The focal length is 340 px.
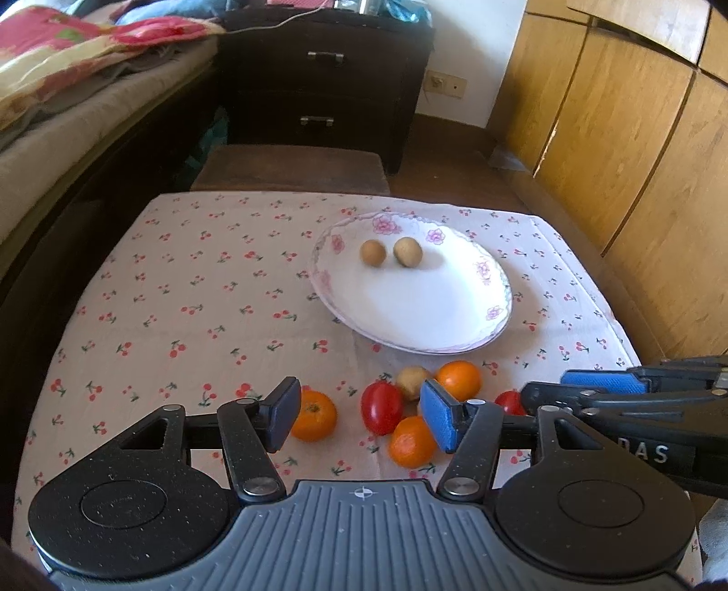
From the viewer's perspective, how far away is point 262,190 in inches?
16.33

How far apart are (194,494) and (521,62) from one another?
1471mm

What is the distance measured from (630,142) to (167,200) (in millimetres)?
997

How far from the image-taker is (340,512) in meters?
0.054

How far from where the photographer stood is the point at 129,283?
0.269m

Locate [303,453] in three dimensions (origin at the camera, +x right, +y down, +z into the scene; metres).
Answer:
(-0.039, 0.095, 0.206)

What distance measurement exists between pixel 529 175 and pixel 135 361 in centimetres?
123.2

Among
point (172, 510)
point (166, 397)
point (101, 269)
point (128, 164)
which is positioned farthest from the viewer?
point (128, 164)

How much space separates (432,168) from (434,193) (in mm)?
189

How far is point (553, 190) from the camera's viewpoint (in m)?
0.923

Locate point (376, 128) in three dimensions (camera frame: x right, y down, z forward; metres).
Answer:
(0.040, -0.526, 0.906)

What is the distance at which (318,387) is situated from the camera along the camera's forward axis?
0.795 feet

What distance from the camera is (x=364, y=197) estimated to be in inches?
16.98

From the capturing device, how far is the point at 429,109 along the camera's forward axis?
1217mm

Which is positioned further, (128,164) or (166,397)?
(128,164)

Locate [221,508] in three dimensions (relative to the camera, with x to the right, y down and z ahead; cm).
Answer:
(-2.7, 3.8, 5.2)

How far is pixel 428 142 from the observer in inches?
51.01

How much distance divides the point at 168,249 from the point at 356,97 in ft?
2.478

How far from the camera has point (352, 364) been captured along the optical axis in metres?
0.261

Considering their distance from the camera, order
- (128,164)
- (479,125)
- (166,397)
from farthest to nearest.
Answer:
(479,125)
(128,164)
(166,397)

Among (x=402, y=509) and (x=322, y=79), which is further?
(x=322, y=79)

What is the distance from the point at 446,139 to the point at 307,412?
1.401 metres
